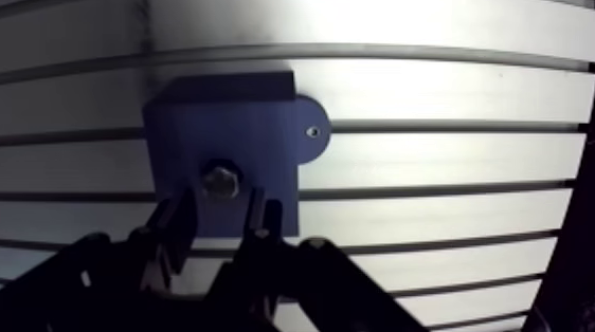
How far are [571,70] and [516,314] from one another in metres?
0.248

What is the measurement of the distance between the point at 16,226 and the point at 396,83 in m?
0.331

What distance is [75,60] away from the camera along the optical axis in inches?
9.40

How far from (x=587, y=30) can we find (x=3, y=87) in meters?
0.437

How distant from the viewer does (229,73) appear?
0.794 feet

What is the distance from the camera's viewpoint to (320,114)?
24.3 centimetres

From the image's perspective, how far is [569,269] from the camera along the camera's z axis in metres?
1.575

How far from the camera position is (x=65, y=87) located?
0.244 meters

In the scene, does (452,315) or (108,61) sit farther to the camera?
(452,315)

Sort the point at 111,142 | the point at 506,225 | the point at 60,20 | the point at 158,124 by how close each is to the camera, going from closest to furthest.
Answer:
the point at 158,124
the point at 60,20
the point at 111,142
the point at 506,225

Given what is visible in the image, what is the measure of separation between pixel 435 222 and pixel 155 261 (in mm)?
231

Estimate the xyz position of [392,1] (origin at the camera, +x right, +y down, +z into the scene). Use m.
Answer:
(0.058, -0.100, 0.229)

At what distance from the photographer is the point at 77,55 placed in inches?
9.27

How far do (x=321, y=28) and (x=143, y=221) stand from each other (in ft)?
0.623

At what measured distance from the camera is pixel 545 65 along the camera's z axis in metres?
0.251

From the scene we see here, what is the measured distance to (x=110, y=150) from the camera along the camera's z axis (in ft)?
0.872

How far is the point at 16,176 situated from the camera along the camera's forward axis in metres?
0.272

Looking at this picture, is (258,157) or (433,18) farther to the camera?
(433,18)

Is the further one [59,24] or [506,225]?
[506,225]

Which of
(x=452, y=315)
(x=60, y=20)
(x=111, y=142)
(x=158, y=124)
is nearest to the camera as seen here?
(x=158, y=124)

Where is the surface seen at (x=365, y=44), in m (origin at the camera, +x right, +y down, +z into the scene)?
(0.043, -0.077, 0.247)

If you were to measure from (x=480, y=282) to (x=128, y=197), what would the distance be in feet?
1.009

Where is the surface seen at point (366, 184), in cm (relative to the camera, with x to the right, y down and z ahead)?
(4.8, 1.3, 28.0)
